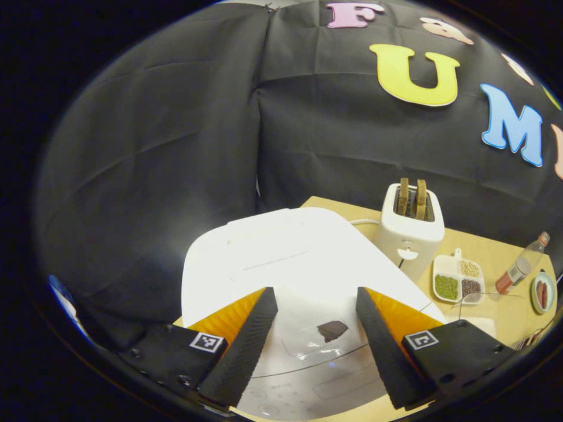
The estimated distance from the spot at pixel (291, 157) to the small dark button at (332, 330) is 77.8 centimeters.
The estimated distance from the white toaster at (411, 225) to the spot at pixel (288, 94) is 73.1 centimeters.
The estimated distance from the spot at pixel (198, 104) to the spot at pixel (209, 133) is 15.1 centimeters.
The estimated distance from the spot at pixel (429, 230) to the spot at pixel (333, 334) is 30.6 centimeters.
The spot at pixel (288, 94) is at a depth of 65.1 centimeters.
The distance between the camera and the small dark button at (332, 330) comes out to 12.3 centimeters.
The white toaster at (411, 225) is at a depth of 30.3 centimeters.
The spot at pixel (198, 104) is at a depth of 55.6 centimeters.
